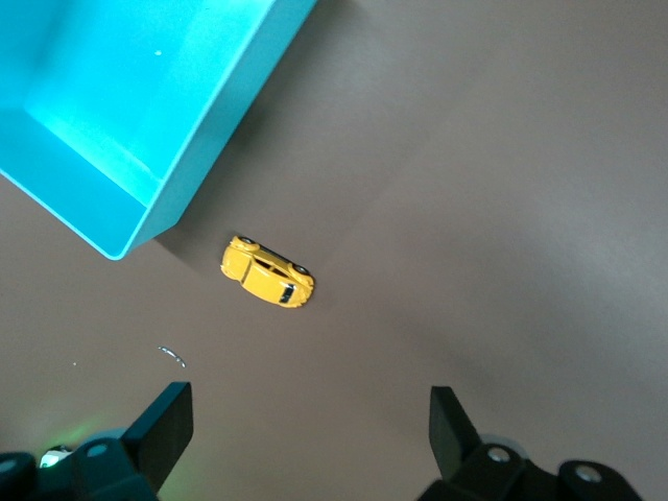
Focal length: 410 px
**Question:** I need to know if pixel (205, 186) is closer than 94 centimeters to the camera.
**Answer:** Yes.

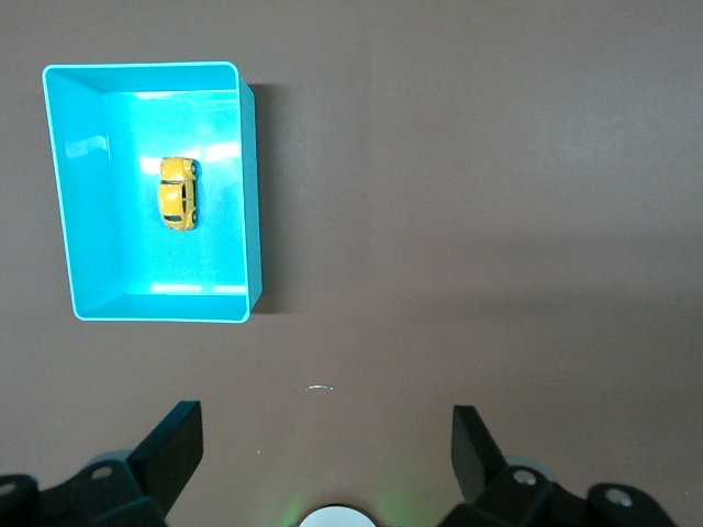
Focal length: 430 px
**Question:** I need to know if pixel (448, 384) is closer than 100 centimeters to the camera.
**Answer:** Yes.

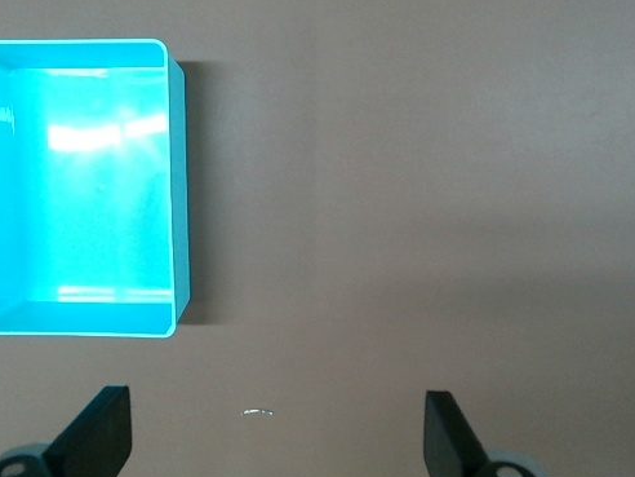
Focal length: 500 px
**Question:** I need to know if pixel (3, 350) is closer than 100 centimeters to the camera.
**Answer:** Yes.

